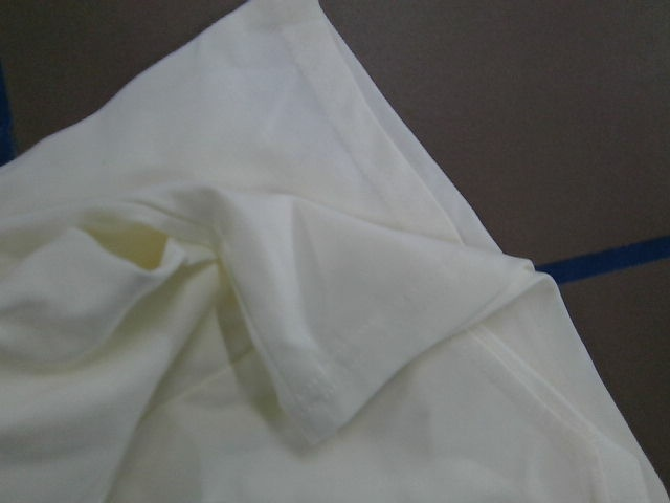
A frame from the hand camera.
Where along the depth axis is the spot at (114, 460), counting from the camera? -> 13.3 centimetres
Tell me how far it is between the spot at (114, 460) and the spot at (392, 466). -> 9.4 centimetres
Work out how far the spot at (448, 365) is from the camera's viewpoint. -> 18.0 centimetres
the depth at the spot at (203, 106)? -> 17.7 centimetres
For this image, determine the depth of the spot at (194, 264). -> 15.5 centimetres
Does the spot at (239, 274) sit beyond the 40 centimetres mark from the camera? Reply YES or NO. -> NO
Depth of the spot at (392, 466) from the viewer? -> 17.5 centimetres
